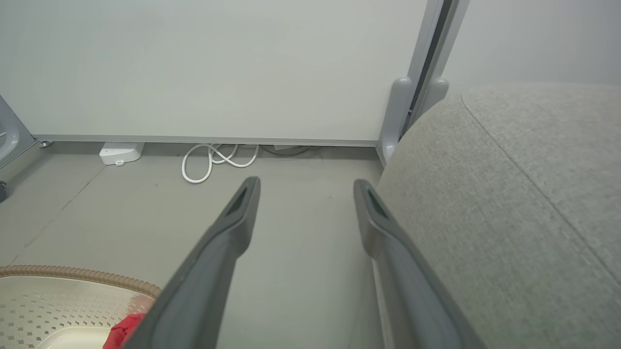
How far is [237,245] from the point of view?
0.081 m

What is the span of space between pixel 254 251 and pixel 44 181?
606 mm

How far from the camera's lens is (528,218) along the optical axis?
121 millimetres

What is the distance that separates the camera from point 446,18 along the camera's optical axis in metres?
0.419

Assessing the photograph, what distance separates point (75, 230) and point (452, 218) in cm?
67.9

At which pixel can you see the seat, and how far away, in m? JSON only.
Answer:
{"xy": [509, 193], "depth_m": 0.135}

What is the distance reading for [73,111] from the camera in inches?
21.61

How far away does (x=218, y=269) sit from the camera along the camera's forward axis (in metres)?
0.067

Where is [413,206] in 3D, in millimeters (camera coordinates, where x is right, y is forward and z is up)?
(94, 210, -30)

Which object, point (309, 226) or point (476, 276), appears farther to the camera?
point (309, 226)

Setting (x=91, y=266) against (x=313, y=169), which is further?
(x=313, y=169)

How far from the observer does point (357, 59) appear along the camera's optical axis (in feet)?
1.539

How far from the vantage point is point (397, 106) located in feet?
1.741

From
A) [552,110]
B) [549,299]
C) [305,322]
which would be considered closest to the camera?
[549,299]

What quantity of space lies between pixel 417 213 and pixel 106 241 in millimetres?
577

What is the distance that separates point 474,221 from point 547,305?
0.182ft

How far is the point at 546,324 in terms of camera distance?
0.313ft

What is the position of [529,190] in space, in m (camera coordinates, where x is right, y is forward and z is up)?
(0.124, 0.129, -0.010)
